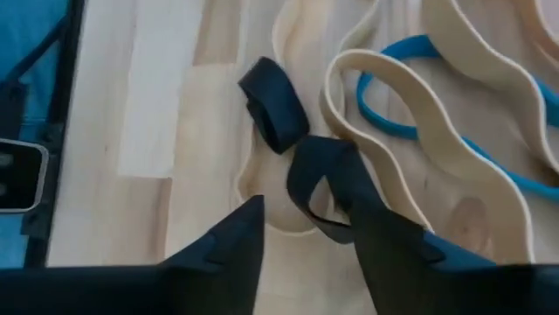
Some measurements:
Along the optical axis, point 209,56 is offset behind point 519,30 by 4.8 centimeters.
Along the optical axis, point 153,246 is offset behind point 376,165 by 4.0 centimeters.
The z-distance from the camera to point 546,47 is 11.9 centimeters.
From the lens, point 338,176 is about 11.7 centimeters away.
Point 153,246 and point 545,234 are 18.9 centimeters apart.
